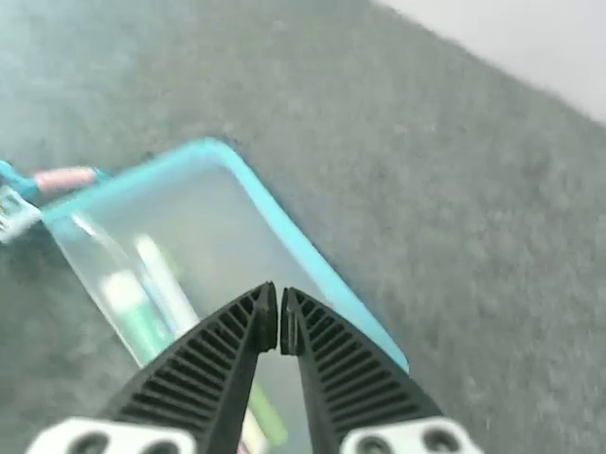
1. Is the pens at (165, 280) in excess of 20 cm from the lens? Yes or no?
Yes.
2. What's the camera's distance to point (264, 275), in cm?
Approx. 27.8 cm.
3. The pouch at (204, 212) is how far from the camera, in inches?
Approx. 11.4 in.
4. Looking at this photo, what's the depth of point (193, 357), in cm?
Approx. 9.9 cm.
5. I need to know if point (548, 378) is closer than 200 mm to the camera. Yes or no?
No.
